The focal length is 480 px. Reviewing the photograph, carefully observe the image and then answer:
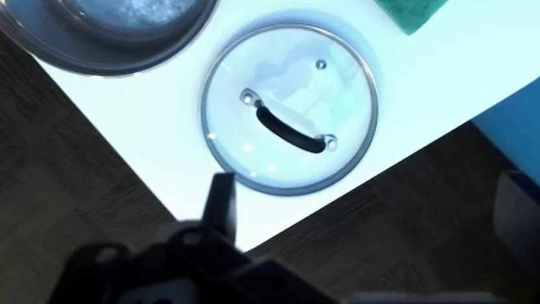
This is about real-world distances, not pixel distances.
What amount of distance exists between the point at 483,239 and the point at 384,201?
31.0 cm

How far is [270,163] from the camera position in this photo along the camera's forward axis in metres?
0.488

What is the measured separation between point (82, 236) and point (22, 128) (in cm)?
31.8

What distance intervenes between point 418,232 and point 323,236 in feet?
0.844

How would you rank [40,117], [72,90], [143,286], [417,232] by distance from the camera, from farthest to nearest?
1. [417,232]
2. [40,117]
3. [72,90]
4. [143,286]

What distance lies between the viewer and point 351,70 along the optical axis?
0.453 meters

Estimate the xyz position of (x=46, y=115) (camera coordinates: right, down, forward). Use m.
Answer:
(-0.529, -0.086, 1.146)

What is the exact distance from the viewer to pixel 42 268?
130.7 cm

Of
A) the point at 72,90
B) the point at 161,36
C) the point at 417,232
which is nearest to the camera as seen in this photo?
the point at 161,36

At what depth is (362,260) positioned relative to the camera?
1.331 metres

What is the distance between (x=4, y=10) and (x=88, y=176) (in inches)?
36.41

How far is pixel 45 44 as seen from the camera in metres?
0.349

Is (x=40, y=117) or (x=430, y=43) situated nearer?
(x=430, y=43)

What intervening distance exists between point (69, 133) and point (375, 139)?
90.1cm

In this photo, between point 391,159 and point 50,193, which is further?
point 50,193

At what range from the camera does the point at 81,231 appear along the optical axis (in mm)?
1267

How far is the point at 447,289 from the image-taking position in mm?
1380

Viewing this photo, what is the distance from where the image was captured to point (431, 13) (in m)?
0.413

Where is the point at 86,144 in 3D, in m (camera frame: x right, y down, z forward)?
(-0.445, -0.018, 1.175)

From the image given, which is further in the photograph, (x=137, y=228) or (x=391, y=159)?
(x=137, y=228)

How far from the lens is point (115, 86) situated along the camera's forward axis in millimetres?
456

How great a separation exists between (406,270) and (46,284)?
0.989m

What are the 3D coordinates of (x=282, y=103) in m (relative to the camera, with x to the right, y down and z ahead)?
(0.013, -0.047, 0.463)
